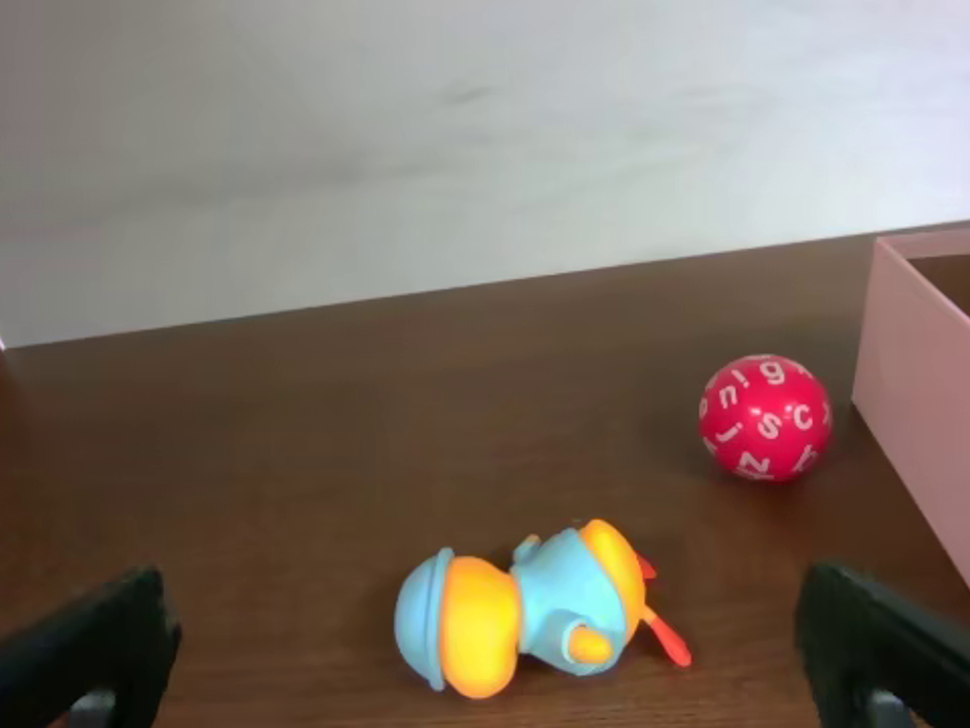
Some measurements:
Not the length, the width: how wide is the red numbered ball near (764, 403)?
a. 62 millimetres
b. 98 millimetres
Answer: a
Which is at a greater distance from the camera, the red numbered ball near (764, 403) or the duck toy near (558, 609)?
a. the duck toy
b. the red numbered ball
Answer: b
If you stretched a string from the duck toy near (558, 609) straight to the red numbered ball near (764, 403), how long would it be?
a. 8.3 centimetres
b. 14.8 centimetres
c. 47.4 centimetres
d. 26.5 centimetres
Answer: b
